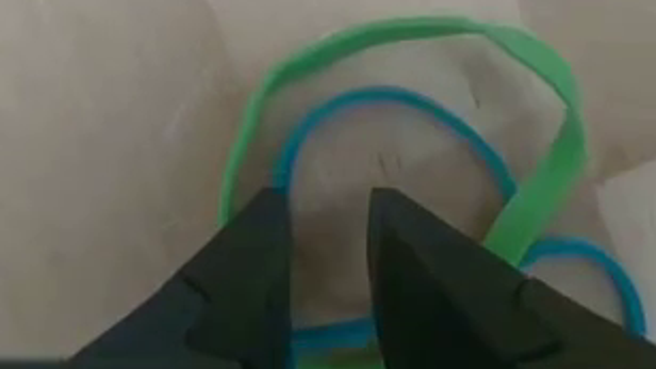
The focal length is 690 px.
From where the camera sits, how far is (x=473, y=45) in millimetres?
113

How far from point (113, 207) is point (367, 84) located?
1.78 inches

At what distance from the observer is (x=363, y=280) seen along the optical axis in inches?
4.57

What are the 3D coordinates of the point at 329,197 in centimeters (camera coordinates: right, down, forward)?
(0.0, 0.2, 11.3)

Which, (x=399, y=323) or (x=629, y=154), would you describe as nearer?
(x=399, y=323)

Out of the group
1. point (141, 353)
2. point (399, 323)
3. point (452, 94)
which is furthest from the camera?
point (452, 94)

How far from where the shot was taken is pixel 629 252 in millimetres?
121

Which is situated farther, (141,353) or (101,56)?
(101,56)

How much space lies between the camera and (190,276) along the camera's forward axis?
75mm

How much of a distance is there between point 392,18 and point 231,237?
0.047 m

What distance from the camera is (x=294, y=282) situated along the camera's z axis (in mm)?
115

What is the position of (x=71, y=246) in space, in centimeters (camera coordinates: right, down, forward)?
(-4.1, 1.0, 11.0)

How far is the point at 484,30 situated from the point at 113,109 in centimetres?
6.1

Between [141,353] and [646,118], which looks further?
[646,118]

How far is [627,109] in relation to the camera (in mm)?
117

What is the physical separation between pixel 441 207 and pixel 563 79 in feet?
0.094

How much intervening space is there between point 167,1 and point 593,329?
7.5 centimetres

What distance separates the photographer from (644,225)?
12.0 centimetres

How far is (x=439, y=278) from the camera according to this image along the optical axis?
3.10 inches

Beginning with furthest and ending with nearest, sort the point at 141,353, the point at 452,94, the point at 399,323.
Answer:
the point at 452,94, the point at 399,323, the point at 141,353

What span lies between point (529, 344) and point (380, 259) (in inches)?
1.46

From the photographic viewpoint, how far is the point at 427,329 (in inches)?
3.28

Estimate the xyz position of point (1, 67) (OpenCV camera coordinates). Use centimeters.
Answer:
(-5.2, -1.8, 10.4)
